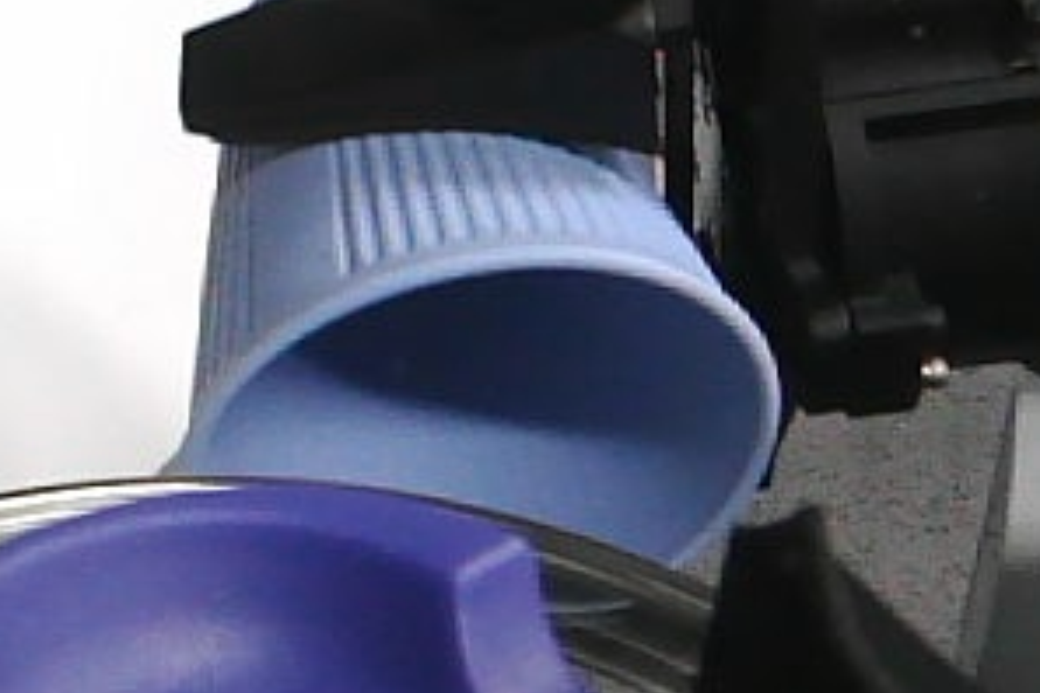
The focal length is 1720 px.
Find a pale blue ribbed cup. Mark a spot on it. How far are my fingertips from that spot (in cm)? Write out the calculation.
Where the fingertips would meet: pixel (301, 638), depth: about 11.6 cm
Pale blue ribbed cup: pixel (470, 320), depth: about 28.0 cm
Ahead = object depth - fingertip depth = 28.0 - 11.6 = 16.4 cm
Right of the fingertips: about 2.7 cm
Down from the fingertips: about -0.5 cm
Total distance = sqrt(ahead^2 + right^2 + down^2) = sqrt(16.4^2 + 2.7^2 + (-0.5)^2) = 16.6 cm
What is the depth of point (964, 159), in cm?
25.1
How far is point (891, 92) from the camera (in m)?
0.25
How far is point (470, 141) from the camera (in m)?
0.25
